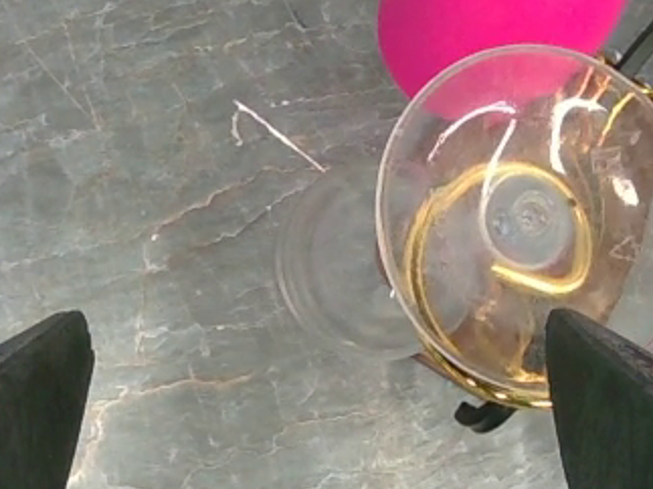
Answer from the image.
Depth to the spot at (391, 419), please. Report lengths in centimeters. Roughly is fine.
About 43 cm from the camera.
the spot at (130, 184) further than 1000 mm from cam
No.
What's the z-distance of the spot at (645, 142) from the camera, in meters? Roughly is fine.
0.16 m or so.
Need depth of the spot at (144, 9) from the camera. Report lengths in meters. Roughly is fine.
Close to 0.43 m.
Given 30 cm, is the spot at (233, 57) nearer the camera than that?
No.
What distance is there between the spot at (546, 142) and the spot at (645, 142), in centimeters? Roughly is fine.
Around 2 cm, point to point.
